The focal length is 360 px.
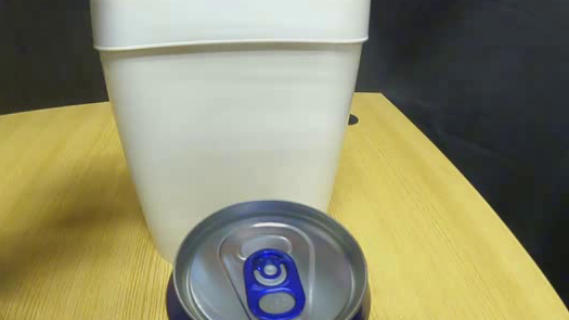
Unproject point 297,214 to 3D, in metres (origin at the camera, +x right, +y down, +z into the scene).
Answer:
(0.004, 0.019, 0.104)

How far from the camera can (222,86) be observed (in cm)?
20.8

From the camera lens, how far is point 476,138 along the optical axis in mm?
645

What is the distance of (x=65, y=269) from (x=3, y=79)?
17.26 inches

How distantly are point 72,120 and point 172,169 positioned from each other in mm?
476

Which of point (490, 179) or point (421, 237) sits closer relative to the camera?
point (421, 237)

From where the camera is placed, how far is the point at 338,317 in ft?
0.277

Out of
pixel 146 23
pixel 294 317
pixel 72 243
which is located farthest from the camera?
pixel 72 243

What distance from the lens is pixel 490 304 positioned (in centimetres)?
27.7

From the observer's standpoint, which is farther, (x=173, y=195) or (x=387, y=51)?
(x=387, y=51)

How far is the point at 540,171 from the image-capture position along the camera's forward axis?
1.773ft

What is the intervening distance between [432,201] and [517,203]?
344mm

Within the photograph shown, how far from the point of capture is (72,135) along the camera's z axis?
0.534 m

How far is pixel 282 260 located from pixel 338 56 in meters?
0.163

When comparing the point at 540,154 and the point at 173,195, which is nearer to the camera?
the point at 173,195

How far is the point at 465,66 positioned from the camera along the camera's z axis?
547 millimetres

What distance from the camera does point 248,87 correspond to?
0.694 ft

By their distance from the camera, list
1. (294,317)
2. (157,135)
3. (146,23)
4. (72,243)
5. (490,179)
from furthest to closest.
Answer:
(490,179) > (72,243) > (157,135) > (146,23) > (294,317)

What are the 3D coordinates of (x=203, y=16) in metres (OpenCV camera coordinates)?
(-0.044, -0.093, 0.178)

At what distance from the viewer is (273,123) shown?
0.230 meters

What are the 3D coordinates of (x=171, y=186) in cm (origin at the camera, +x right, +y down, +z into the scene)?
(-8.5, 2.2, 25.1)

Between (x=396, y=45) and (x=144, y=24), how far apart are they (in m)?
0.442

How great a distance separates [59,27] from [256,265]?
53.0 centimetres
